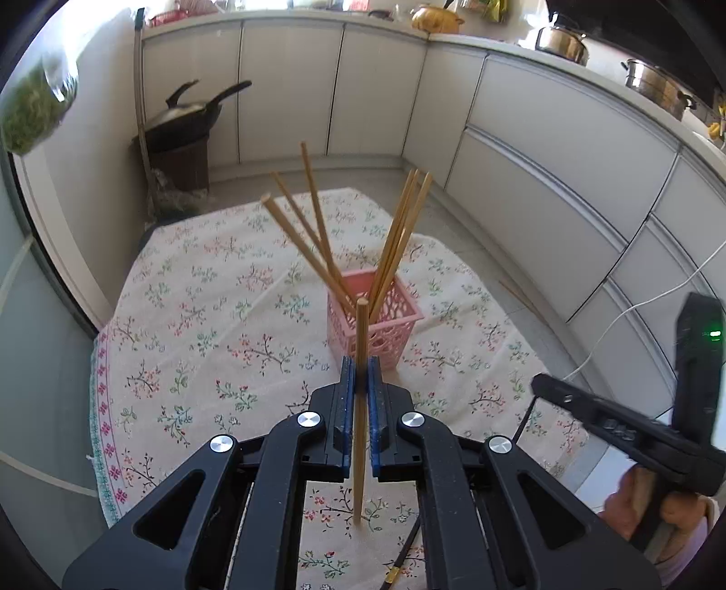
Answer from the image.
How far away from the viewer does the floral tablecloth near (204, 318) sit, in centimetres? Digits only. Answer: 32.8
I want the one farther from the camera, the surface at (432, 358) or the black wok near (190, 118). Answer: black wok near (190, 118)
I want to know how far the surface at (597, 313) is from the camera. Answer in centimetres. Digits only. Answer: 57.3
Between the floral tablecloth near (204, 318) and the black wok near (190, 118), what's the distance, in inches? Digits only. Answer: 26.5
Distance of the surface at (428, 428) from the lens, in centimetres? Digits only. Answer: 7.6
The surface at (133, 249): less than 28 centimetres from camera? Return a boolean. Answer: False
